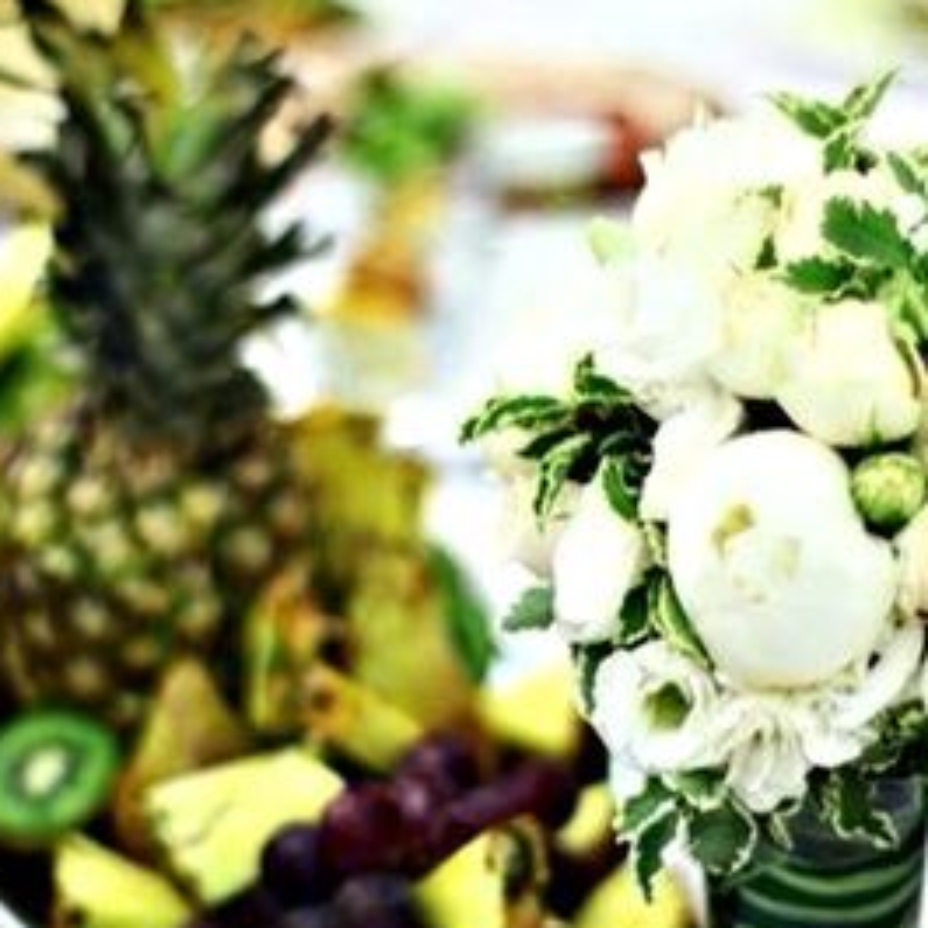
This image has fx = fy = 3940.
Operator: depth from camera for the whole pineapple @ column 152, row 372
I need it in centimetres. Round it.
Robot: Roughly 152cm from the viewpoint.
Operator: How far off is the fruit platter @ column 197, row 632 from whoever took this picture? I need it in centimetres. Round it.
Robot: The depth is 154cm.
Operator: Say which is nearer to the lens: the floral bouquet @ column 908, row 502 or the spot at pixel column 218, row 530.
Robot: The floral bouquet @ column 908, row 502 is closest.
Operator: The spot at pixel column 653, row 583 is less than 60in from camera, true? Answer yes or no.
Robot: Yes
